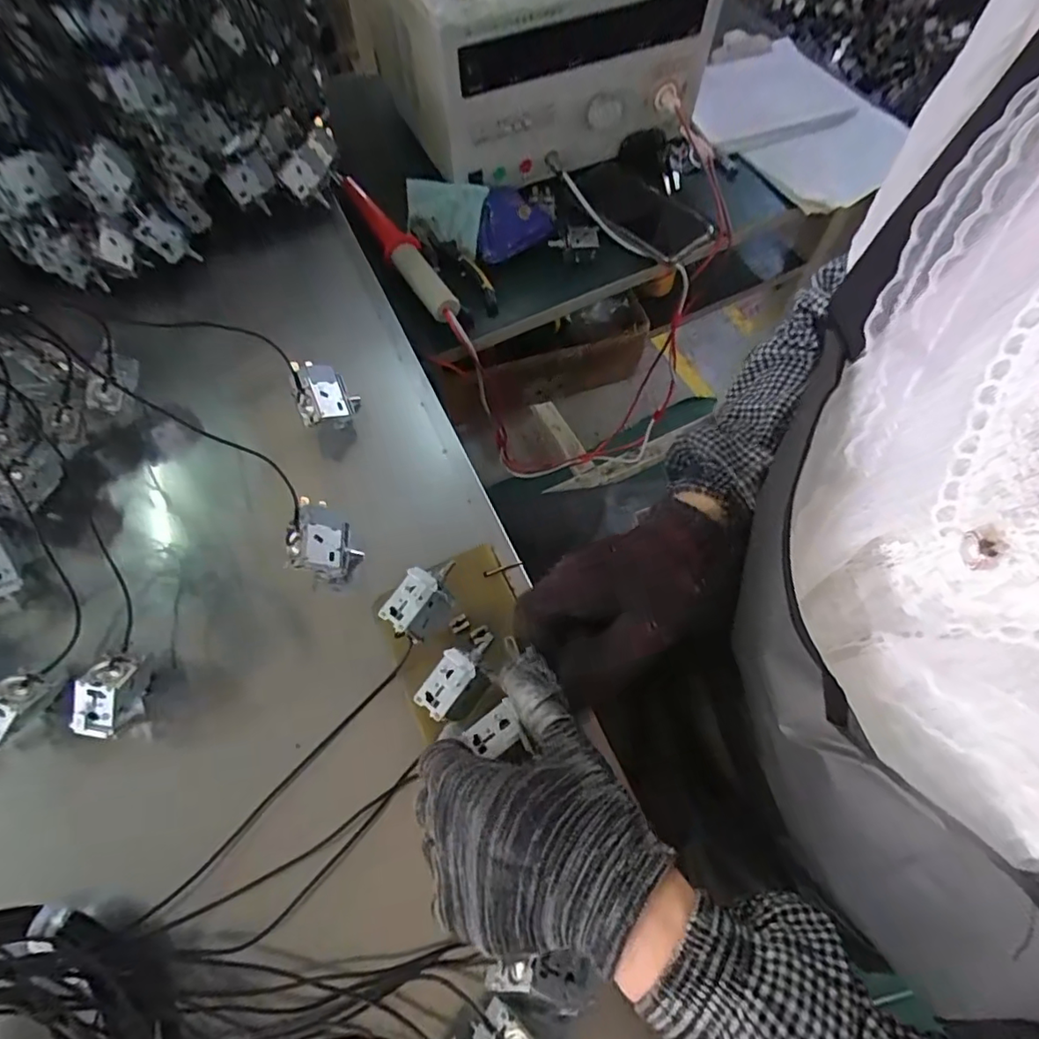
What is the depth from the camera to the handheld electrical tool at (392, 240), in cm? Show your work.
Edge pixels: (345, 176), (455, 316)
Physical size parallel to the image plane ≈ 19.3 cm
Size in pixels = √((455 - 345)² + (316 - 176)²) = 178 px
Focal length ≈ 570 px
Distance from the camera = focal length × physical size / size in pixels = 570 × 19.3 / 178 = 61.8 cm
